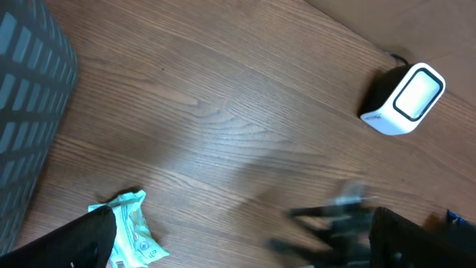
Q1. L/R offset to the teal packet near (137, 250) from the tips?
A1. Roughly 140 millimetres left.

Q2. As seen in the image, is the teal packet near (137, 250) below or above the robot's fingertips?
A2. In the image, the teal packet near (137, 250) is below the robot's fingertips.

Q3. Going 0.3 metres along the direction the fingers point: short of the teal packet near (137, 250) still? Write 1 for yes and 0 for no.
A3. 0

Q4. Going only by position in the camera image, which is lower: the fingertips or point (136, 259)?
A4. In the camera image, point (136, 259) appears lower than the fingertips.

